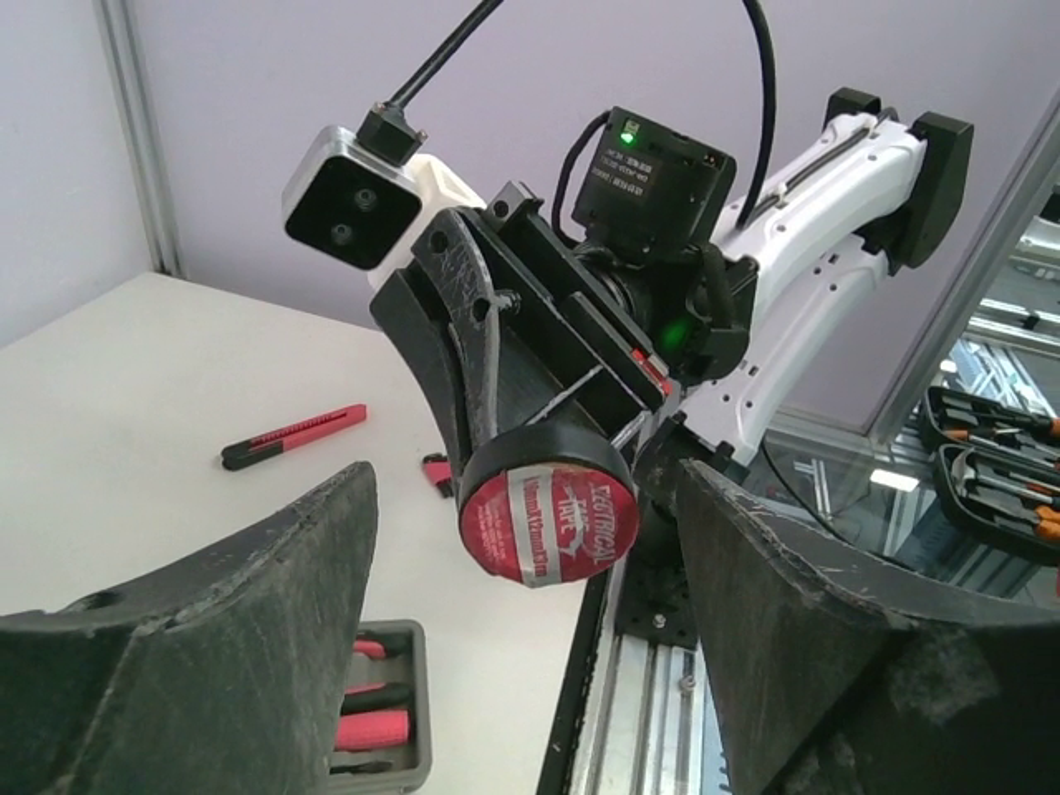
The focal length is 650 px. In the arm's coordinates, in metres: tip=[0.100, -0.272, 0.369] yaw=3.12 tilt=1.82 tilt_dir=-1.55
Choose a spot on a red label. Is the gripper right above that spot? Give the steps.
Red label: at (547, 522)
Going straight down, the gripper lands at: (525, 479)
Offset right in the image ≈ 0.006 m
Offset up in the image ≈ -0.006 m
Image right, in the arm's axes = (cos(yaw), sin(yaw)) = (cos(3.12), sin(3.12)) = (-1.000, 0.022)
Image up, in the arm's axes = (-sin(yaw), cos(yaw)) = (-0.022, -1.000)
Move = offset right × image right + offset up × image up = 0.006 × (-1.000, 0.022) + (-0.006) × (-0.022, -1.000) = (-0.006, 0.006) m
Goal = tip + move = (0.100, -0.272) + (-0.006, 0.006) = (0.094, -0.266) m
Length of the move = √((-0.006)² + 0.006²) = 0.008 m
Lined up (within 0.02 m)? 0.008 < 0.02, so yes
